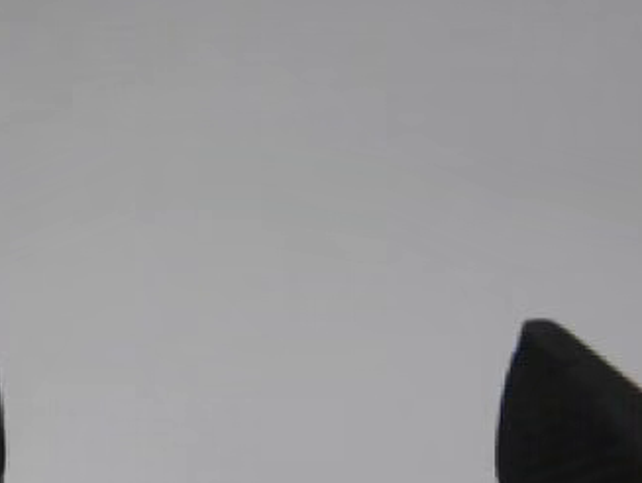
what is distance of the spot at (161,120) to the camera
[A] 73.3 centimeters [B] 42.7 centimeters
[B]

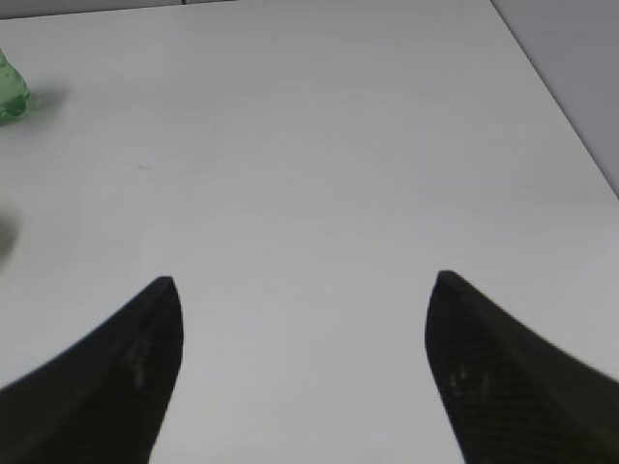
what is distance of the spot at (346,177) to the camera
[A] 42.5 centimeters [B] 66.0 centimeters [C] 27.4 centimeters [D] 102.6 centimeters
[A]

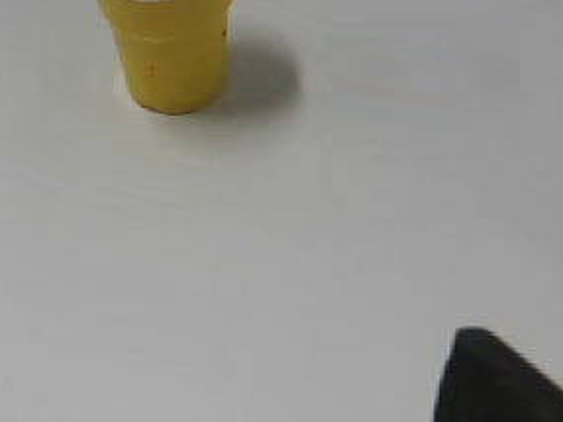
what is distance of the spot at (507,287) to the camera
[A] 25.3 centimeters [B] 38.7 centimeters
[B]

